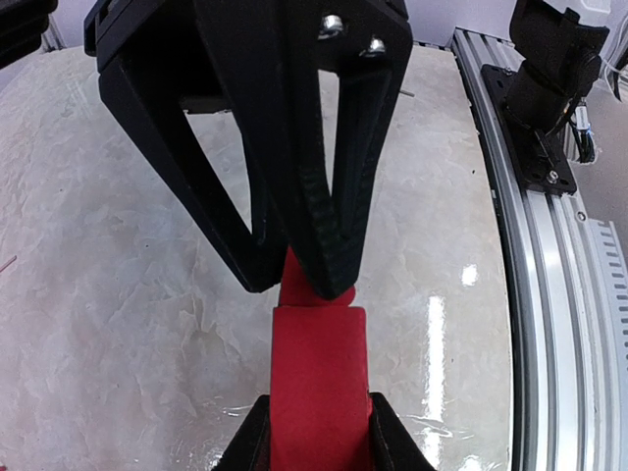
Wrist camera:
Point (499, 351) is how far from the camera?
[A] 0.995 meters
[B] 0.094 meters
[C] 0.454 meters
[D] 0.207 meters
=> [D]
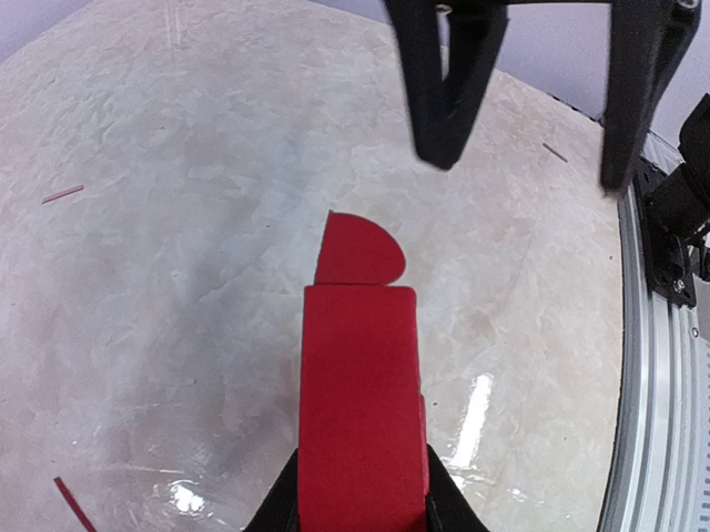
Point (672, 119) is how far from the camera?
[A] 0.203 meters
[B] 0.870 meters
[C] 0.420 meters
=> [C]
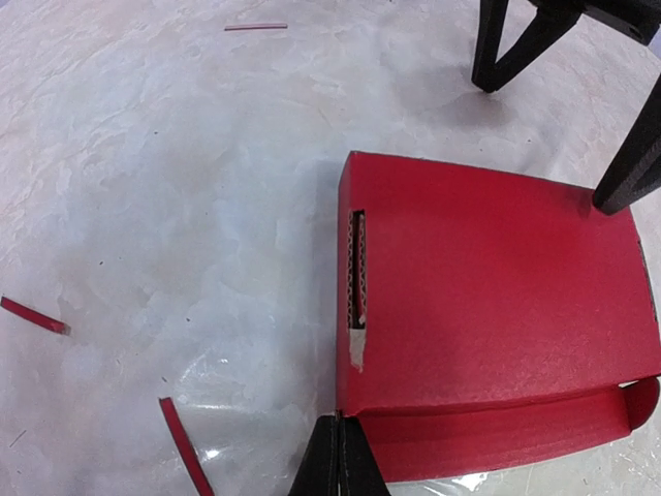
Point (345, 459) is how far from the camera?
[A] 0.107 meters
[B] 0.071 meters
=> [B]
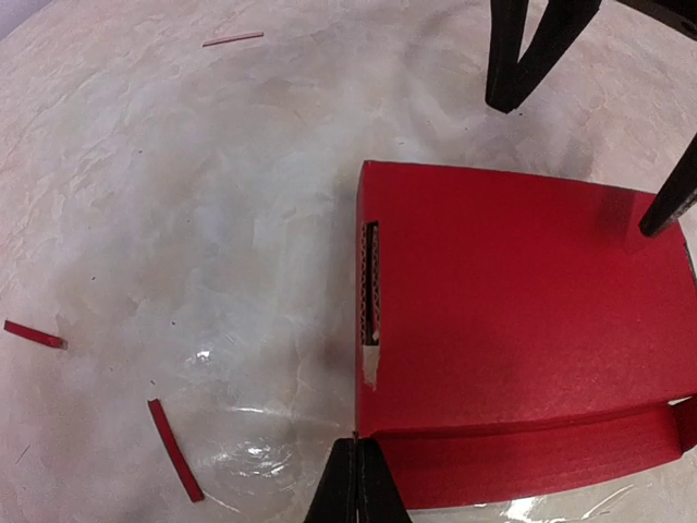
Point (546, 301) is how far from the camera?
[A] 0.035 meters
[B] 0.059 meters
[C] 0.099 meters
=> [C]
